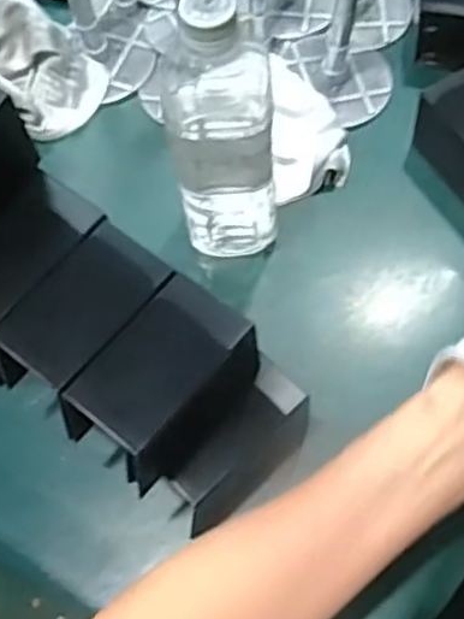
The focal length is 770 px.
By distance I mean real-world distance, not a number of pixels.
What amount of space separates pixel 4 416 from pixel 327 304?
23.8cm

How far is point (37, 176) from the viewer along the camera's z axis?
1.516ft

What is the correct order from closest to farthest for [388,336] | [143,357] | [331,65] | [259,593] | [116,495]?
[259,593] → [143,357] → [116,495] → [388,336] → [331,65]

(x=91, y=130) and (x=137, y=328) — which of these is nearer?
(x=137, y=328)

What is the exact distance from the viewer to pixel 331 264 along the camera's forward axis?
1.840 ft

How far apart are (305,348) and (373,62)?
0.261m

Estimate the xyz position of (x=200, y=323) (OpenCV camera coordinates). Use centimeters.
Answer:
(-1.7, 0.8, 40.9)

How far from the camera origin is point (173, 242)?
1.896 ft

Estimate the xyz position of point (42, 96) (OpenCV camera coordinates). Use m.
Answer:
(-0.149, -0.167, 0.622)

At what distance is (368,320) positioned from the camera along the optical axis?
1.766 ft

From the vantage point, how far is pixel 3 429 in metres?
0.522

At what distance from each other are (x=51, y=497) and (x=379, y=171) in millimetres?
338

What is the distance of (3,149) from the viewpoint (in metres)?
0.437

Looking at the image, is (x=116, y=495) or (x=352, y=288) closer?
(x=116, y=495)

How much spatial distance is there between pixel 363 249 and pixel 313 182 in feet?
0.212

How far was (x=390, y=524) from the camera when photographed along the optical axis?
0.374 m

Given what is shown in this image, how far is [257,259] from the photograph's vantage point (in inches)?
22.02

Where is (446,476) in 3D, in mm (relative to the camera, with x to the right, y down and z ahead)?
(109, 85, 381)

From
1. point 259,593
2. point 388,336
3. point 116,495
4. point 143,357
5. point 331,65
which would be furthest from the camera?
point 331,65

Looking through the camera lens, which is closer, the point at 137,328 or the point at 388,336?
the point at 137,328

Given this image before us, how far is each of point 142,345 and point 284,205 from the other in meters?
0.212

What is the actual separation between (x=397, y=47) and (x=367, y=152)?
113 millimetres

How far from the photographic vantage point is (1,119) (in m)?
0.429
